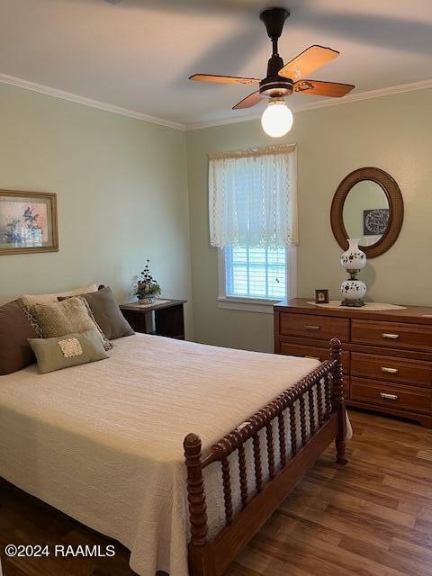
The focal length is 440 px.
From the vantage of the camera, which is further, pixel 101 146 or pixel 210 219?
pixel 210 219

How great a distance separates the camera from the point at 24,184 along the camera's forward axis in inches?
130

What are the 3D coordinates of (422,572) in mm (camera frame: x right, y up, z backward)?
(901, -1243, -1899)

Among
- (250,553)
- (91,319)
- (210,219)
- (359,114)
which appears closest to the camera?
(250,553)

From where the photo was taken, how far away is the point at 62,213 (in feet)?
11.7

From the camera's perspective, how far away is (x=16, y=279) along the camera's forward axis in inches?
129

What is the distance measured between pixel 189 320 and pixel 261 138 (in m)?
2.12

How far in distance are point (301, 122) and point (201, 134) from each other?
1.15m

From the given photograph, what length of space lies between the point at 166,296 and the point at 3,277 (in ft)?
5.85

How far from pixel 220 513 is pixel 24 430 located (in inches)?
41.1

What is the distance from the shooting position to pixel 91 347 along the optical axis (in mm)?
2854

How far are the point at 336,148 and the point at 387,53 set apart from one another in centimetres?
112

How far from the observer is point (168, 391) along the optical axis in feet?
7.52

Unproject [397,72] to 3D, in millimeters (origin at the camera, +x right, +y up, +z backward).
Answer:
(1320, 1569, -3168)

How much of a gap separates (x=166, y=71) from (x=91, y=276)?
1.79 metres

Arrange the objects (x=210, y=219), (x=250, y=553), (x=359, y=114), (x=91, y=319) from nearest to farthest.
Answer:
(x=250, y=553) < (x=91, y=319) < (x=359, y=114) < (x=210, y=219)

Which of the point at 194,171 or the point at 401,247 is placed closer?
the point at 401,247

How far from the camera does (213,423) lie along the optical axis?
75.2 inches

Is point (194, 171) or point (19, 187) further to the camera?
point (194, 171)

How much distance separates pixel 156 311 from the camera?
172 inches

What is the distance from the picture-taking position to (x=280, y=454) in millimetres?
2205

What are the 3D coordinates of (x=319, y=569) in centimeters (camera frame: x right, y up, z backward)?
(46, -125, -194)

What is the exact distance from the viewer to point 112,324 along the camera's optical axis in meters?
3.33
